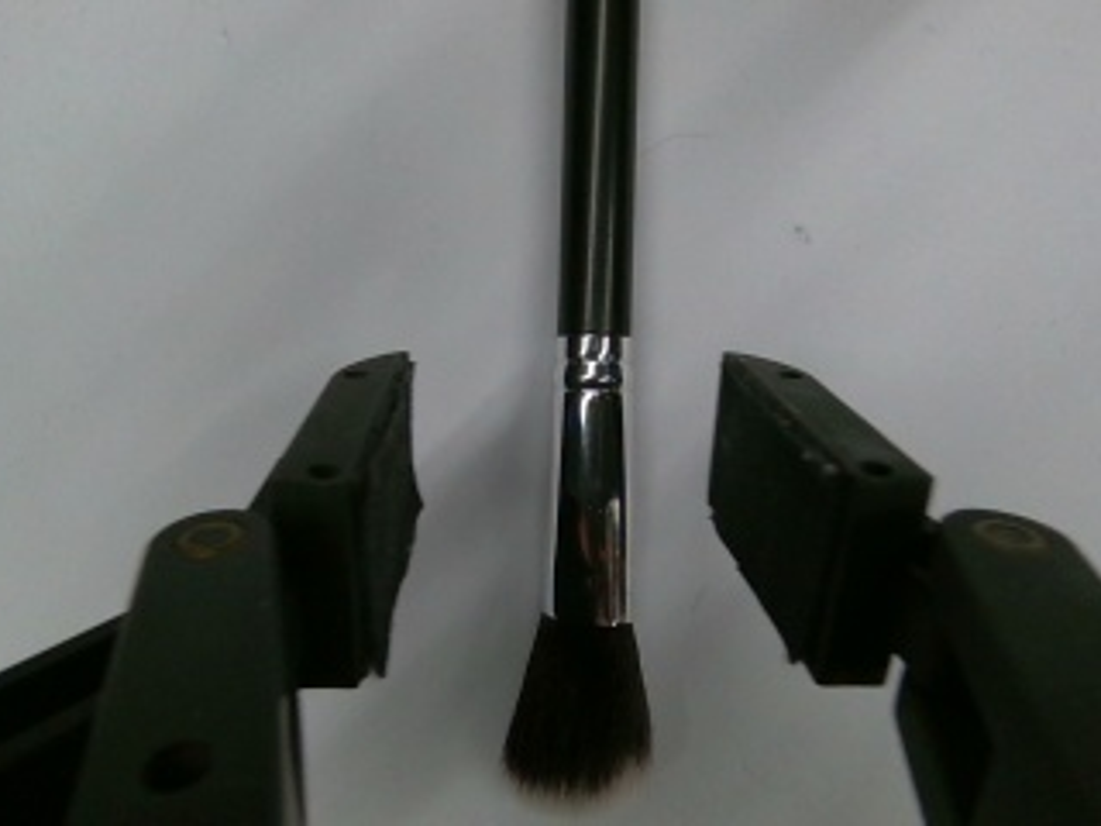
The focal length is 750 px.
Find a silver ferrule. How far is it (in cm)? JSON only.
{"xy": [583, 586], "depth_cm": 11.8}
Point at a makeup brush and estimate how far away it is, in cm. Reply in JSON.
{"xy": [579, 738], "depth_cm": 12.0}
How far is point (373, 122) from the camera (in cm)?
12.6
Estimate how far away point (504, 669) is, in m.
0.129
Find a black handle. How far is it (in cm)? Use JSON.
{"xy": [583, 304], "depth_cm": 11.7}
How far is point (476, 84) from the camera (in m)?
0.124
